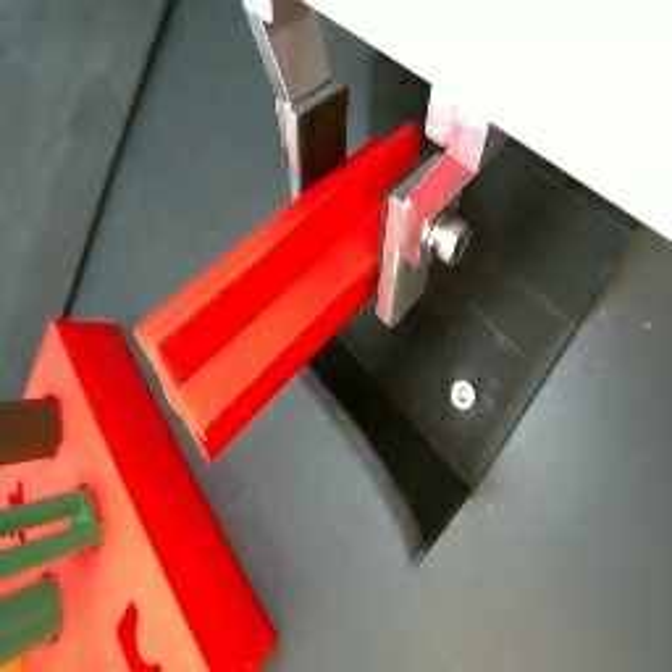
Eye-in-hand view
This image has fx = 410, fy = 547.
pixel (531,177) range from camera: 0.15 meters.
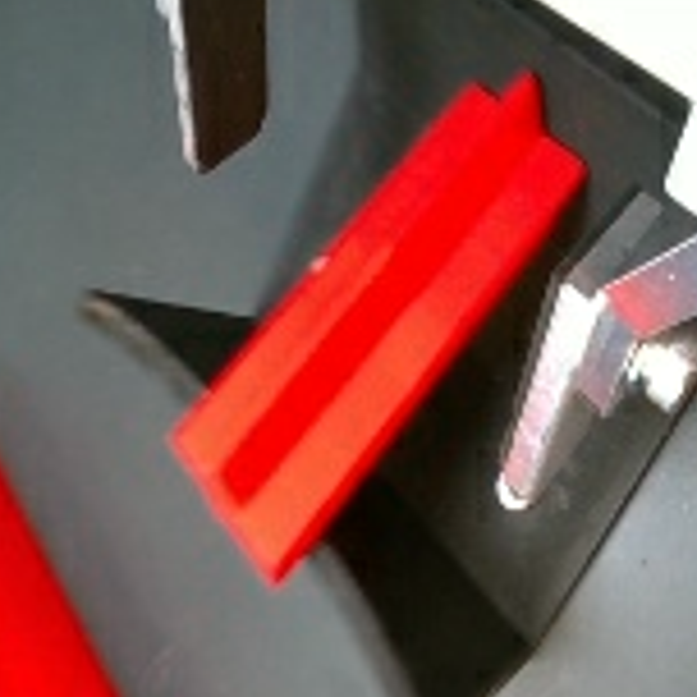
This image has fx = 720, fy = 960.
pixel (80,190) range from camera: 0.30 meters.
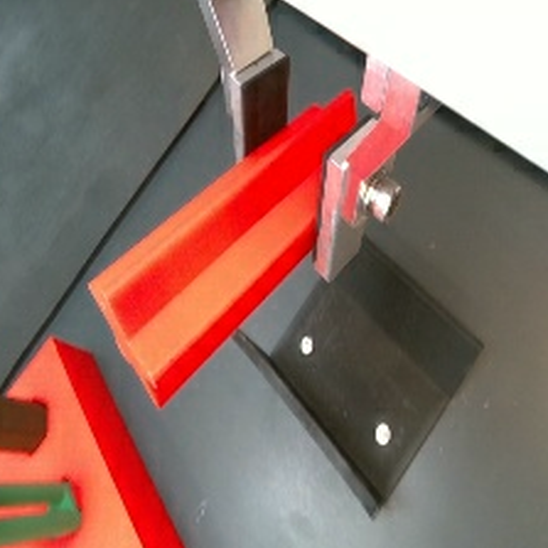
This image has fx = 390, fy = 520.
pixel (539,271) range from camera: 0.28 meters.
